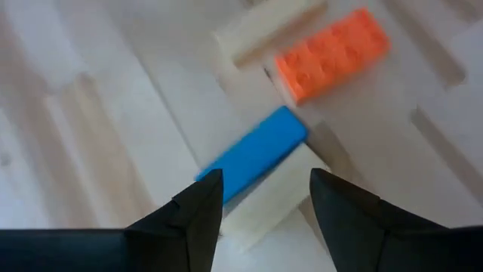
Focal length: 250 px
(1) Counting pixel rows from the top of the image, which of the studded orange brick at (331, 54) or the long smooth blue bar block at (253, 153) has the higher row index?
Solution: The long smooth blue bar block
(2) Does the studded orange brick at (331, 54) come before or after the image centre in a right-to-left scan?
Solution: Before
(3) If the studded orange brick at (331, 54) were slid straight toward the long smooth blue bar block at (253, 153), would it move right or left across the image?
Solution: Left
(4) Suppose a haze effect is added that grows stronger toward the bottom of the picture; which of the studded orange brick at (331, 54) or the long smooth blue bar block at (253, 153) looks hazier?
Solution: The long smooth blue bar block
